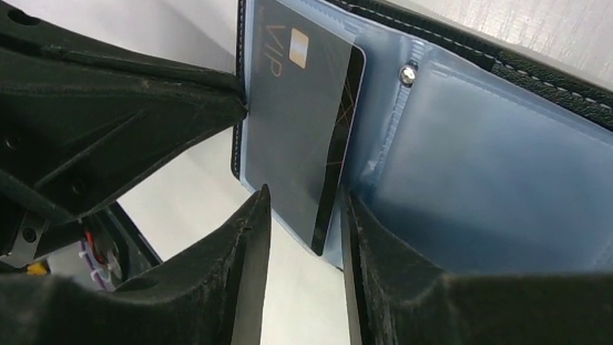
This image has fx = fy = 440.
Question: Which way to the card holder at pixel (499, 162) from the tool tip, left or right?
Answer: right

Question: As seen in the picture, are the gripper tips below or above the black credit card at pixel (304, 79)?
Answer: below

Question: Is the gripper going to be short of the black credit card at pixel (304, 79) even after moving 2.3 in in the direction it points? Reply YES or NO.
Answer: NO

